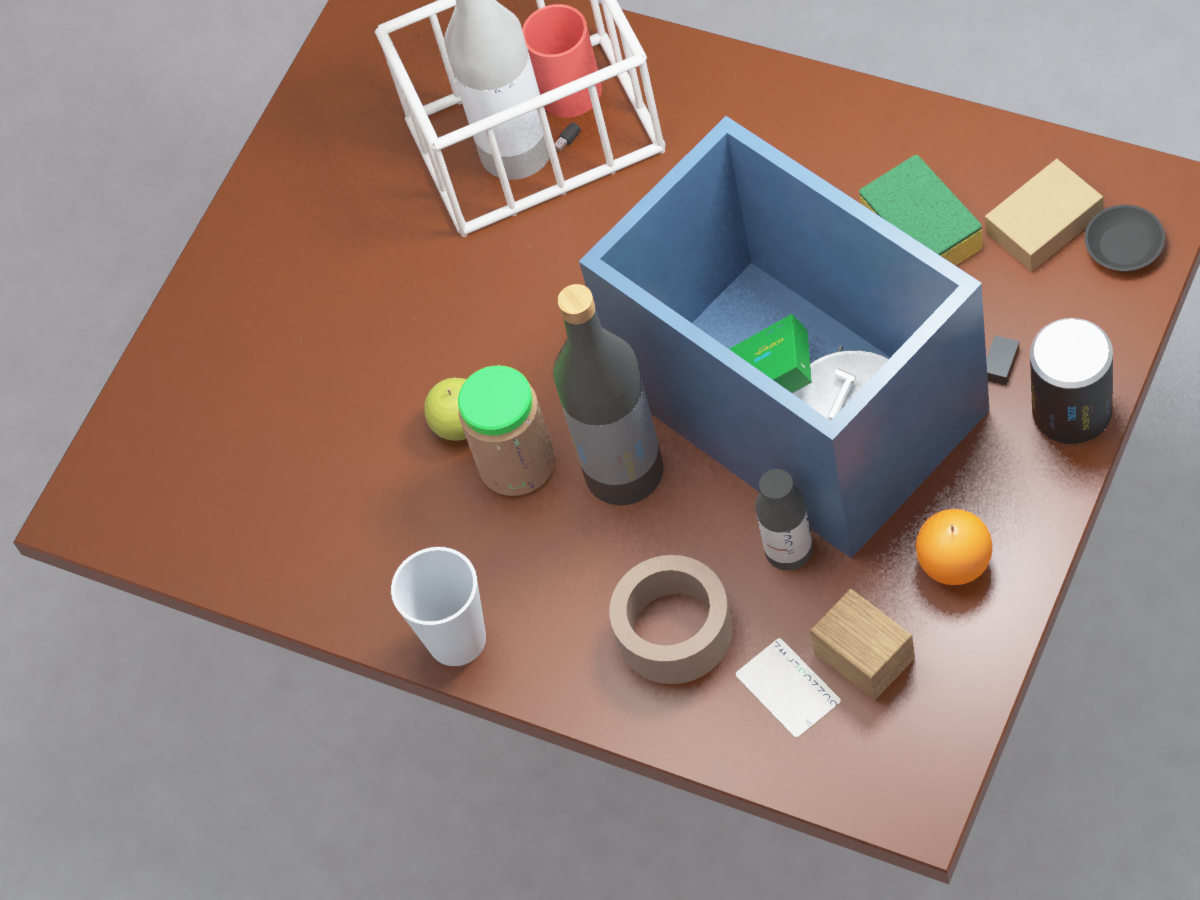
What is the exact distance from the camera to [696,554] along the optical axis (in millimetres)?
2717

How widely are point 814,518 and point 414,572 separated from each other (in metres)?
0.369

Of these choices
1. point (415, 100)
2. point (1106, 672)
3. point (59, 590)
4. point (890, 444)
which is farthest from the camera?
point (59, 590)

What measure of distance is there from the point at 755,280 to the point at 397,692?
0.885 meters

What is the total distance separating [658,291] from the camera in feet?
9.025

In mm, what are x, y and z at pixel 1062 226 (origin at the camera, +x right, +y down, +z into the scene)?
(442, -214, 2800)

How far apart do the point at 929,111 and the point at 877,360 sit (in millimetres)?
312

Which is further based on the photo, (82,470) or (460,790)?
(460,790)

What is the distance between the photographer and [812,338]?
2.811m

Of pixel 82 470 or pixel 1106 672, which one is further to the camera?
pixel 1106 672

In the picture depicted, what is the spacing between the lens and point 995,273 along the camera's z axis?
111.06 inches

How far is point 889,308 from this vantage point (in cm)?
270.6

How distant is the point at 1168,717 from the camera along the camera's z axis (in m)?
3.342

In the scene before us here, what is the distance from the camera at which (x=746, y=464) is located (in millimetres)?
2709

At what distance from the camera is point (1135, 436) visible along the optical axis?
11.573ft

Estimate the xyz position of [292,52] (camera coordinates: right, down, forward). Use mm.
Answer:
(-421, -544, 4014)

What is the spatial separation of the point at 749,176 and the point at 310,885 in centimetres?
112.3
